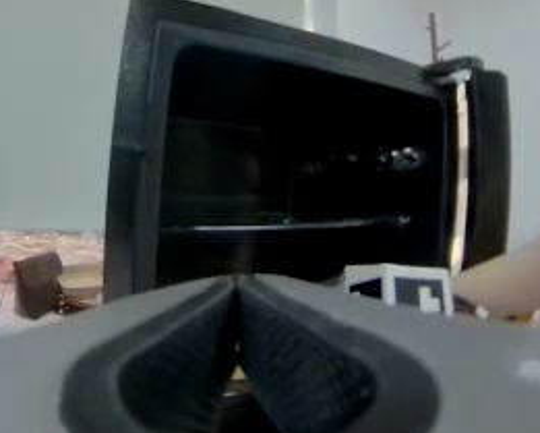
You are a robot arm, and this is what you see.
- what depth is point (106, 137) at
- 97.1 cm.
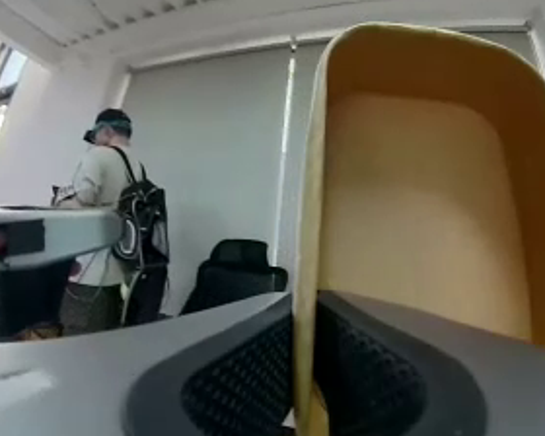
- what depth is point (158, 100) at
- 230.8 cm.
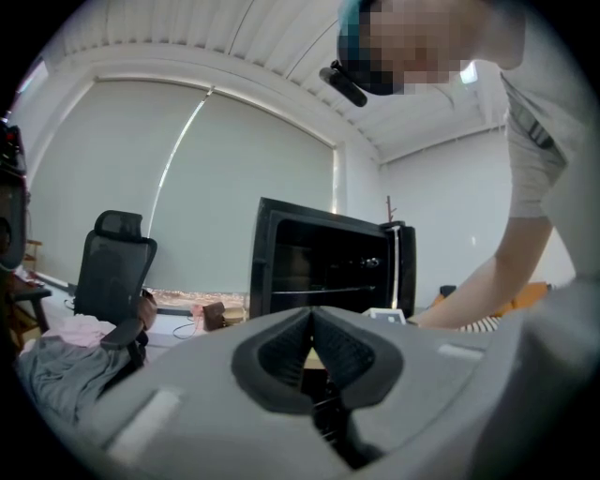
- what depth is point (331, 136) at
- 163.6 cm.
